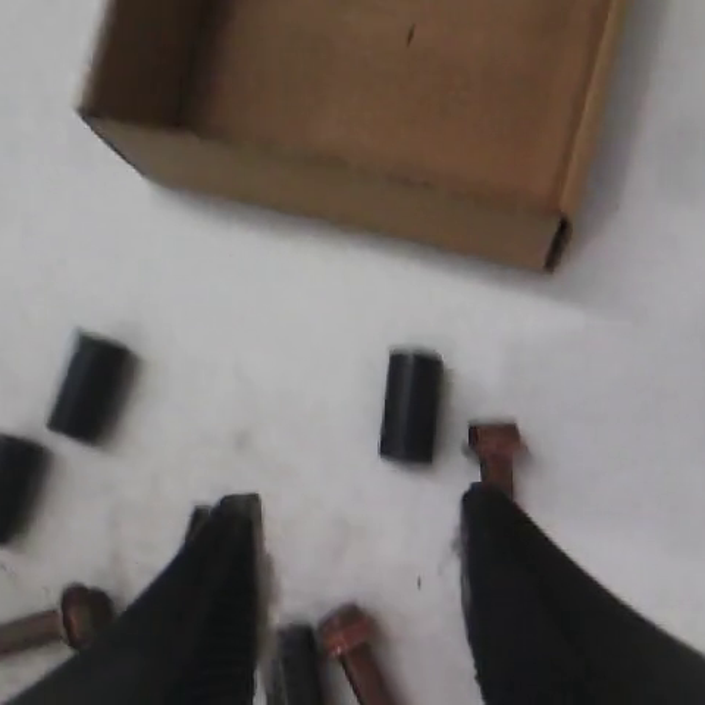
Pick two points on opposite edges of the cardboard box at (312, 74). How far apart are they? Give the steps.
Actual size ≈ 13.8 cm
Edges: (102, 27), (594, 138)
Size in pixels = √((594 − 102)² + (138 − 27)²) = 504 px
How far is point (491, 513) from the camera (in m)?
0.103
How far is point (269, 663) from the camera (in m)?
0.213
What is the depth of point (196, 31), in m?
0.244
